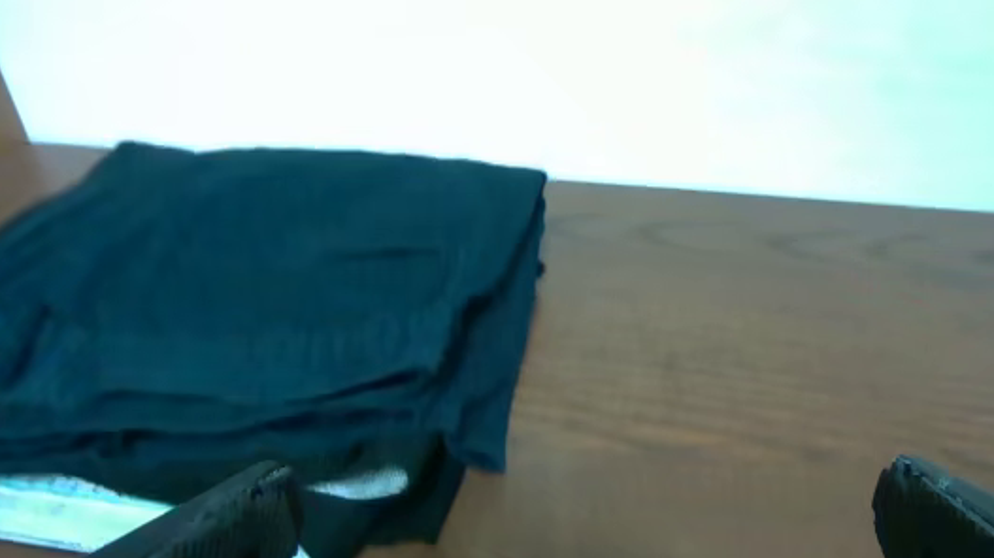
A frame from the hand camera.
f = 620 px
What distance lies between the cloth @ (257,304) and the tips of the gripper? Roughly 0.260 m.
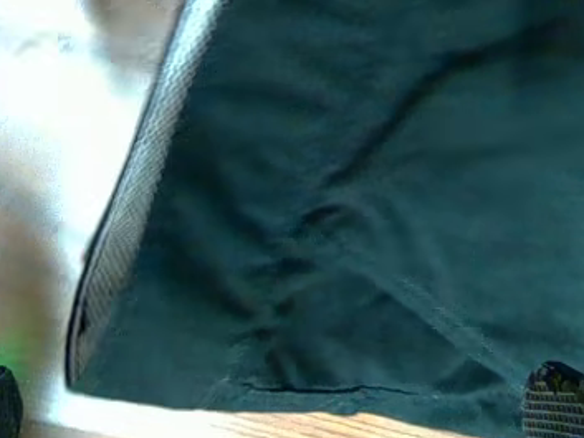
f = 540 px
What distance lies between the cloth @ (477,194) and the tips of the gripper? Roughly 0.094 m.
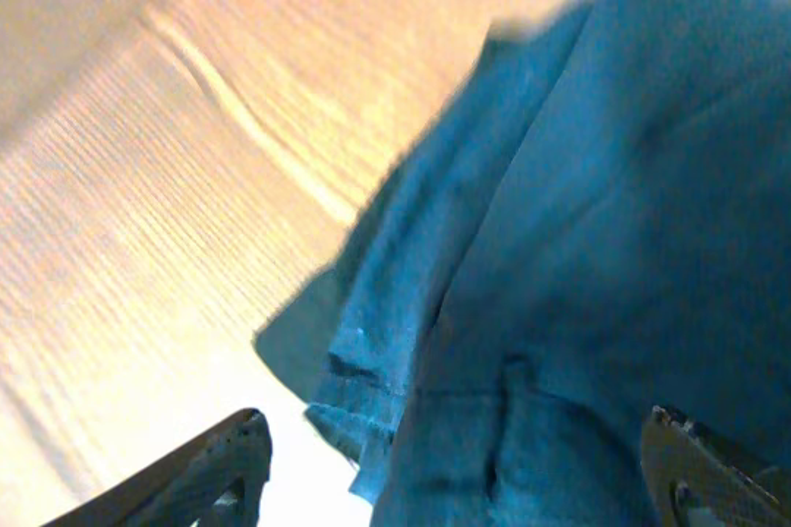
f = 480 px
What distance lies between the navy cloth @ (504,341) and the tips of the gripper? Roughly 0.092 m.
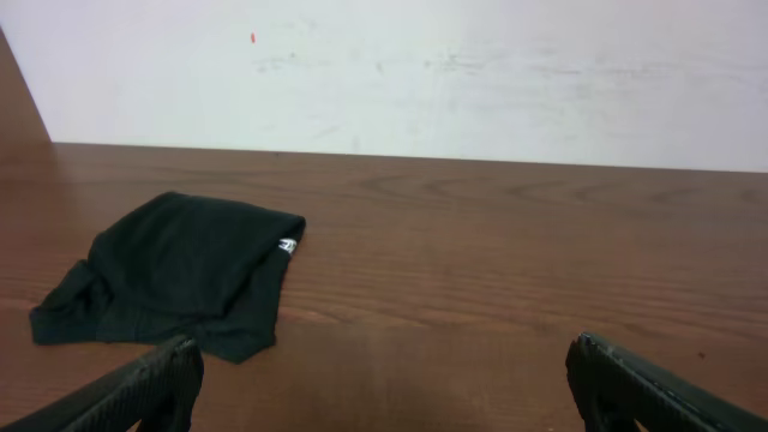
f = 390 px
What distance lies between the cloth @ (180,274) and the tips of the gripper? Roughly 0.288 m.
